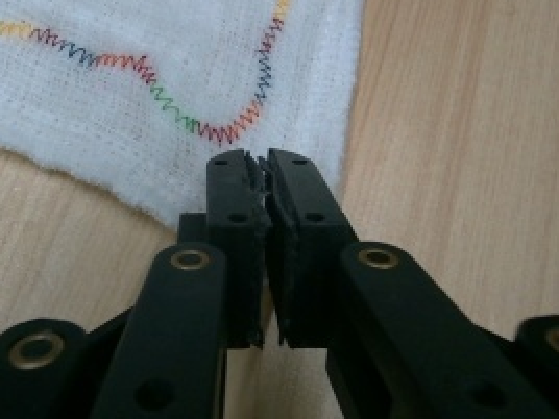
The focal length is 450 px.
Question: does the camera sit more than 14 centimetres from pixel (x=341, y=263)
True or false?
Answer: false

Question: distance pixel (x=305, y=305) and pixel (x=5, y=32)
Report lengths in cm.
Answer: 11.0

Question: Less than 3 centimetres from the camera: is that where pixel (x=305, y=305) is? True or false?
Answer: false

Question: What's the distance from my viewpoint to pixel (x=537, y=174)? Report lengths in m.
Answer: 0.130

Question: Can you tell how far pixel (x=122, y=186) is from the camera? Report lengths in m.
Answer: 0.109

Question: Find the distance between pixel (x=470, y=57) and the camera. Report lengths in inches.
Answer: 5.5

